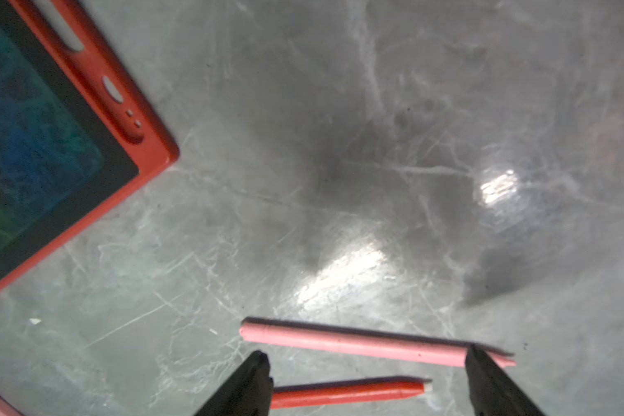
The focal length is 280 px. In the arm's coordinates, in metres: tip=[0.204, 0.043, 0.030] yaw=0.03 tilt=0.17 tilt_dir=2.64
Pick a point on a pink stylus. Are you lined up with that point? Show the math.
Pink stylus: pixel (343, 342)
Going straight down, the gripper lands at: (362, 313)
Gap right in the picture ≈ -0.008 m
Gap up in the picture ≈ -0.014 m
Picture right, in the arm's axes = (cos(yaw), sin(yaw)) = (cos(0.03), sin(0.03)) = (1.000, 0.030)
Picture up, in the arm's axes = (-sin(yaw), cos(yaw)) = (-0.030, 1.000)
Move = gap right * picture right + gap up * picture up = -0.008 * (1.000, 0.030) + (-0.014) * (-0.030, 1.000) = (-0.008, -0.014) m
New position = tip + move = (0.204, 0.043) + (-0.008, -0.014) = (0.196, 0.029) m
Distance to move = sqrt((-0.008)^2 + (-0.014)^2) = 0.016 m
Lined up (within 0.02 m)? 0.016 < 0.02, so yes
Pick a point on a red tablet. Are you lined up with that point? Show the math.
Red tablet: pixel (57, 144)
Going straight down, the gripper lands at: (362, 313)
Gap right in the picture ≈ -0.116 m
Gap up in the picture ≈ 0.065 m
Picture right, in the arm's axes = (cos(yaw), sin(yaw)) = (cos(0.03), sin(0.03)) = (1.000, 0.030)
Picture up, in the arm's axes = (-sin(yaw), cos(yaw)) = (-0.030, 1.000)
Move = gap right * picture right + gap up * picture up = -0.116 * (1.000, 0.030) + 0.065 * (-0.030, 1.000) = (-0.118, 0.062) m
New position = tip + move = (0.204, 0.043) + (-0.118, 0.062) = (0.086, 0.105) m
Distance to move = sqrt((-0.118)^2 + 0.062^2) = 0.133 m
Lined up (within 0.02 m)? 0.133 >= 0.02, so no
